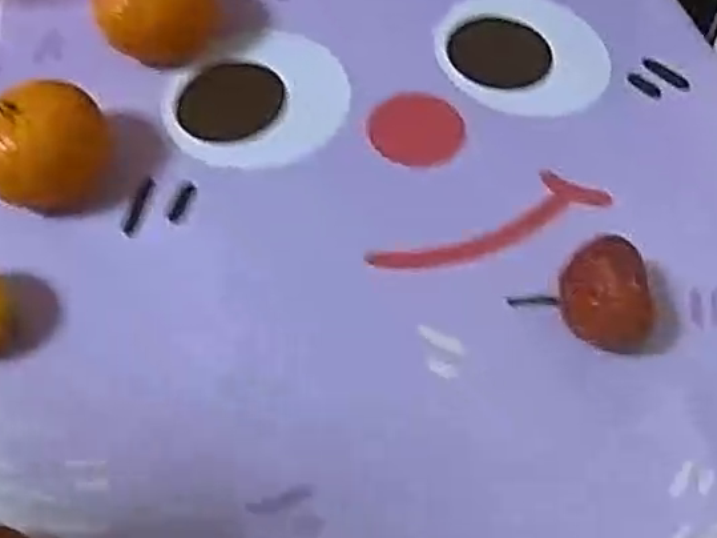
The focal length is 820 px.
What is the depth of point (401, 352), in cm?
23.5
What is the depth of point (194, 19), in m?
0.266
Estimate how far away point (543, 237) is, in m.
0.246
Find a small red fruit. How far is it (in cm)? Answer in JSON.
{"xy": [605, 286], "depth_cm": 21.1}
